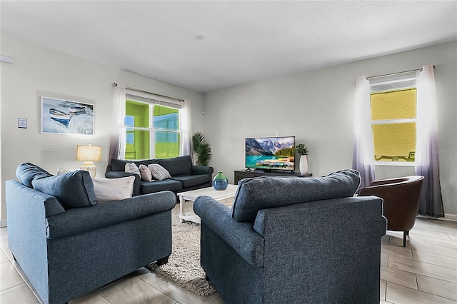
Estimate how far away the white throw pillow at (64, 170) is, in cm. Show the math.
Edges: (57, 171), (70, 171)
Real span ≈ 12.1 cm
Span in pixels = 70 - 57 = 13 px
Focal length ≈ 240 px
Depth = focal length * real span / span in pixels = 240 * 12.1 / 13 = 223.4 cm
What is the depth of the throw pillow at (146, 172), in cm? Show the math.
Edges: (143, 164), (148, 181)
Real span ≈ 32.8 cm
Span in pixels = sqrt((148 - 143)^2 + (181 - 164)^2) = 18 px
Depth = focal length * real span / span in pixels = 240 * 32.8 / 18 = 437.3 cm
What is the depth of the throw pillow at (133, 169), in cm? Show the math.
Edges: (124, 167), (140, 172)
Real span ≈ 30.2 cm
Span in pixels = sqrt((140 - 124)^2 + (172 - 167)^2) = 17 px
Depth = focal length * real span / span in pixels = 240 * 30.2 / 17 = 426.4 cm
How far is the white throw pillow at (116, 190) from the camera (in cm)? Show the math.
Edges: (93, 189), (133, 187)
Real span ≈ 29.7 cm
Span in pixels = sqrt((133 - 93)^2 + (189 - 187)^2) = 40 px
Depth = focal length * real span / span in pixels = 240 * 29.7 / 40 = 178.2 cm
